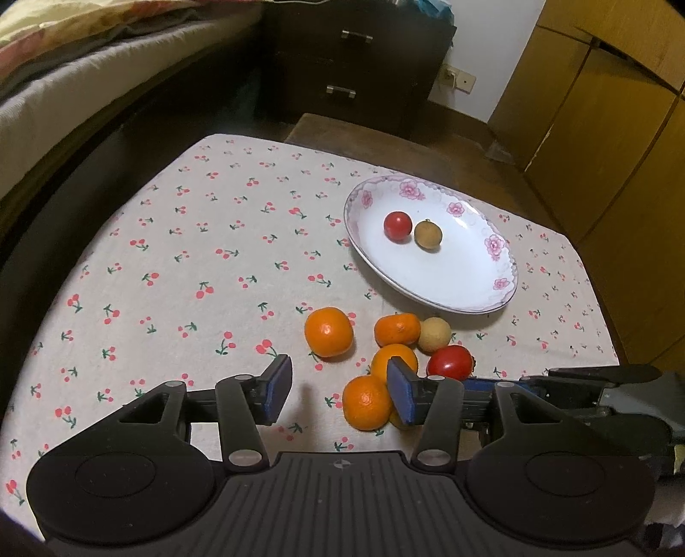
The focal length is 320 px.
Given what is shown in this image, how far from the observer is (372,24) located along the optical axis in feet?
2.309

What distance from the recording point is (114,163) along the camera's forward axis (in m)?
0.273

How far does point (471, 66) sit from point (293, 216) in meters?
1.355

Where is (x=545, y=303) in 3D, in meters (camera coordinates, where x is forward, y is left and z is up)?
(0.330, -0.245, -0.017)

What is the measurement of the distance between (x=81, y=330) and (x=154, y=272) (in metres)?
0.078

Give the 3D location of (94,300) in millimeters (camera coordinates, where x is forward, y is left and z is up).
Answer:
(195, 192, -8)

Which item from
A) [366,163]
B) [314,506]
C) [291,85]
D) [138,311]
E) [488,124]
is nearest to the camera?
[314,506]

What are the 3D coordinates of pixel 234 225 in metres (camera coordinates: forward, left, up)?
(0.284, 0.100, 0.060)

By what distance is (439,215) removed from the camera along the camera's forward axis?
360 mm

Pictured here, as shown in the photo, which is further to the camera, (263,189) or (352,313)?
(263,189)

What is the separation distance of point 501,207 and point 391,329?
1.010 m

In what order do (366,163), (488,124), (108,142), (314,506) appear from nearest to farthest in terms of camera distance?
(314,506) → (108,142) → (366,163) → (488,124)

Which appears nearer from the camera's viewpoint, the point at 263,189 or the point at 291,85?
the point at 263,189

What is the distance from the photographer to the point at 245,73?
0.715 meters

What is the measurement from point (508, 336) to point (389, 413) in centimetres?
16.4

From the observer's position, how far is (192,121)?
49.2 cm

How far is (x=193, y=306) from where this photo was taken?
0.222 meters

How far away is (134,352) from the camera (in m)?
0.186

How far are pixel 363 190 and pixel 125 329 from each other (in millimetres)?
255

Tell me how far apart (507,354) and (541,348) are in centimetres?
5.5

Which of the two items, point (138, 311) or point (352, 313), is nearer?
point (138, 311)

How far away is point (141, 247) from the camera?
0.237 metres

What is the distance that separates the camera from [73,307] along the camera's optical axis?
0.184 meters
